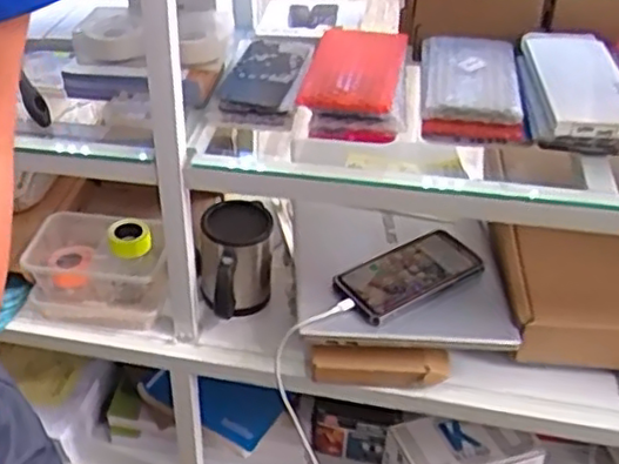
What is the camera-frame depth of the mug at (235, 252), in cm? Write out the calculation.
Opposite edges: (231, 200), (231, 318)
Real size across the view ~ 14.5 cm
Apparent size = 318 - 200 = 118 px
Focal length ~ 750 px
Distance from the camera = focal length * real size / apparent size = 750 * 14.5 / 118 = 92.2 cm
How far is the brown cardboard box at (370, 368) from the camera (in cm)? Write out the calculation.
Opposite edges: (309, 363), (450, 368)
Real size across the view ~ 15.3 cm
Apparent size = sqrt((450 - 309)**2 + (368 - 363)**2) = 141 px
Distance from the camera = focal length * real size / apparent size = 750 * 15.3 / 141 = 81.4 cm
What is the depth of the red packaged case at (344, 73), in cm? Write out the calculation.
Opposite edges: (306, 71), (403, 71)
Real size across the view ~ 10.6 cm
Apparent size = 403 - 306 = 97 px
Distance from the camera = focal length * real size / apparent size = 750 * 10.6 / 97 = 82.0 cm
